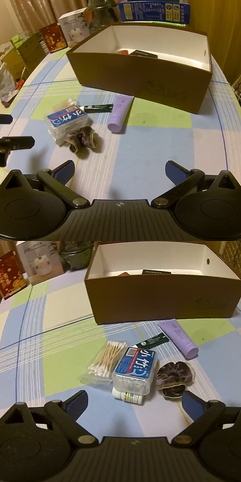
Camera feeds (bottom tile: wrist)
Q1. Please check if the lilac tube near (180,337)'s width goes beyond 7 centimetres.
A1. no

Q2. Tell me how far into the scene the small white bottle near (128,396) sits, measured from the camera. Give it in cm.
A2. 24.1 centimetres

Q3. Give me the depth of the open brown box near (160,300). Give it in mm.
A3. 317 millimetres

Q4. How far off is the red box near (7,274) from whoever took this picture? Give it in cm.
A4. 39.0 centimetres

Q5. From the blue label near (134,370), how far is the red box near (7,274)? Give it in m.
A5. 0.552 metres

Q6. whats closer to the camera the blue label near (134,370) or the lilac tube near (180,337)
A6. the blue label

